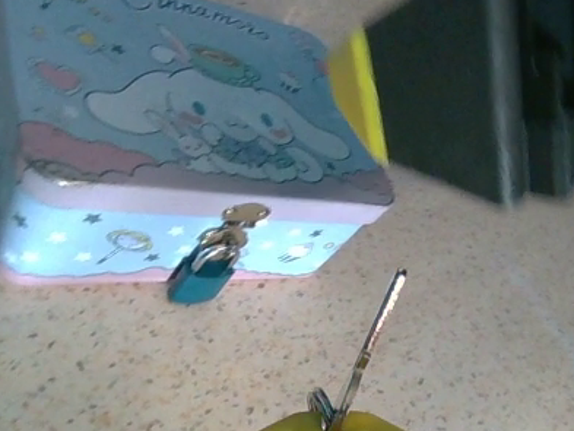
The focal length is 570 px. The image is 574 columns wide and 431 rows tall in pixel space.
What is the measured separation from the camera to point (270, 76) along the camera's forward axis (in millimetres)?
291

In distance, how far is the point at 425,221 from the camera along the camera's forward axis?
1.403 ft

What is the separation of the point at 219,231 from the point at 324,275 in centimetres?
10.7

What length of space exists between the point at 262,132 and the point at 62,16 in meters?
0.093

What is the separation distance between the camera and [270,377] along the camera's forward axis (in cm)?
27.6

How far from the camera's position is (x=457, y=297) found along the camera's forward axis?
0.392 metres

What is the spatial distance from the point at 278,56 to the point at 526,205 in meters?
0.337

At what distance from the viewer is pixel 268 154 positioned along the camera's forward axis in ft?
0.835

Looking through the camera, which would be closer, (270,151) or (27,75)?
(27,75)

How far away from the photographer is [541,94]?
0.408ft

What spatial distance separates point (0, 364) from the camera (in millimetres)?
220

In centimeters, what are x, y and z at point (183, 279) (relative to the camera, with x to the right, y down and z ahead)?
(-4.7, 3.0, 26.4)

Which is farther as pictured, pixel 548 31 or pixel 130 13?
pixel 130 13

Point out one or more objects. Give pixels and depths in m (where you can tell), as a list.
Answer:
- key (365, 342)
- padlock (205, 273): 0.262 m
- tin (149, 136): 0.224 m

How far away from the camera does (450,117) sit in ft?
0.442

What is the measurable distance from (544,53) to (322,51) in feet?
0.732

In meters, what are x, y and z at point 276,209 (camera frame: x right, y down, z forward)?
(-0.004, -0.002, 0.247)

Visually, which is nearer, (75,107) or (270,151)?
(75,107)
